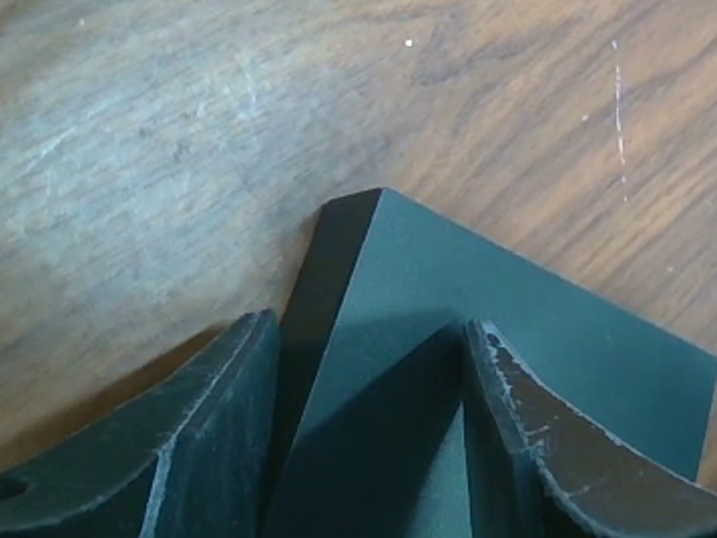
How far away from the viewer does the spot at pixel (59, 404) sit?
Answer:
144 mm
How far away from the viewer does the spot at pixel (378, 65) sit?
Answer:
174 mm
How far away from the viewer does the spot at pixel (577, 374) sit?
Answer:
165 mm
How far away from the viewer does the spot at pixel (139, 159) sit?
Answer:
151 mm
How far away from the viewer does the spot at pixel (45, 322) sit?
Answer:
143 mm
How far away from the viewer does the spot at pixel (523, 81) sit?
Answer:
192 mm
